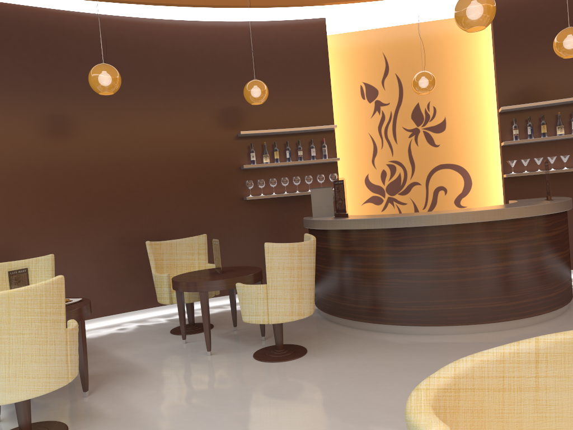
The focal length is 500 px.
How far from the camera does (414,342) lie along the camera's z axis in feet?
14.2

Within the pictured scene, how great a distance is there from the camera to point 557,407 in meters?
1.09

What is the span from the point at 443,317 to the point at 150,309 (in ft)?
12.4

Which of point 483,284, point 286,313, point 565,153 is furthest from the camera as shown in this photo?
point 565,153

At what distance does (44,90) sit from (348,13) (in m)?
4.15

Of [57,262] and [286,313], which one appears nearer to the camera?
[286,313]

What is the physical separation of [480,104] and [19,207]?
250 inches

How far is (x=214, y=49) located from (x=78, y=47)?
5.58 ft

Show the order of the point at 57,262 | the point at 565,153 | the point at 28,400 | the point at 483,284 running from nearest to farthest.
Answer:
the point at 28,400 < the point at 483,284 < the point at 57,262 < the point at 565,153

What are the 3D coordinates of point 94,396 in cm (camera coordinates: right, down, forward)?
(-144, 136, 373)

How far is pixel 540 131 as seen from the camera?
6483mm

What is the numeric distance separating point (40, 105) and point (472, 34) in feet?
19.6

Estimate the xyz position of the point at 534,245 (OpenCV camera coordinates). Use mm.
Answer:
(2248, 277, 4506)

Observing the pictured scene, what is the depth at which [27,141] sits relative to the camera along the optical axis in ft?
18.5

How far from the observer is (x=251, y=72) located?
6.80 metres

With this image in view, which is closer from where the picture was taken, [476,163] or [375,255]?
[375,255]

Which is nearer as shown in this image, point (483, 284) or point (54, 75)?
point (483, 284)

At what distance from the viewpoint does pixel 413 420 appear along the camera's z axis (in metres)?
0.75

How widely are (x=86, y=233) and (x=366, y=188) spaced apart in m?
4.08

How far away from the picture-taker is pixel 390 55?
7535mm

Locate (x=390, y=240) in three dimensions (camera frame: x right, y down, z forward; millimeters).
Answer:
(961, 234, 4570)

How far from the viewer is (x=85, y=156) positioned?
599cm

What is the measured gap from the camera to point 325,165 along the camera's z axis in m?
6.96
